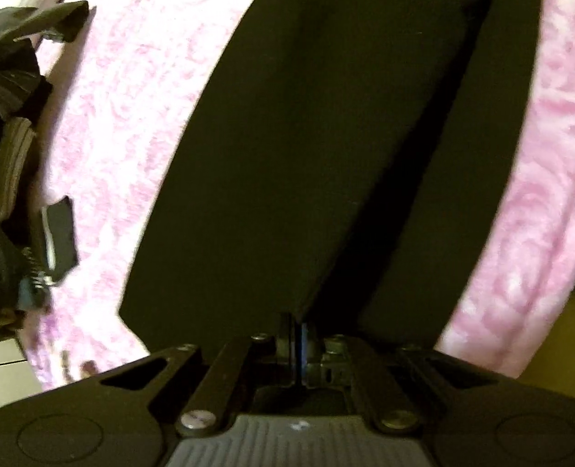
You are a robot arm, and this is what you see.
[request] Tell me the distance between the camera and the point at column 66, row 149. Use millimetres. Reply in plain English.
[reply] From the viewpoint of this photo, the point at column 66, row 149 is 363 mm away.
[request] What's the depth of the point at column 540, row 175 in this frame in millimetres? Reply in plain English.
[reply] The photo places the point at column 540, row 175 at a depth of 136 mm.
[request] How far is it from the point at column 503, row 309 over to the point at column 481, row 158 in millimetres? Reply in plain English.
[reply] The 3D distance between the point at column 503, row 309 and the point at column 481, row 158 comes to 77 mm.
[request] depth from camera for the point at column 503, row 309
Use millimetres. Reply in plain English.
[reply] The camera is separated from the point at column 503, row 309 by 146 mm.
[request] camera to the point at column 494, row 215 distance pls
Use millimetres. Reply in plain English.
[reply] The range from the camera to the point at column 494, row 215 is 148 mm.
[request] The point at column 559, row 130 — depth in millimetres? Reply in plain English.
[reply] Measured from the camera, the point at column 559, row 130 is 130 mm away.
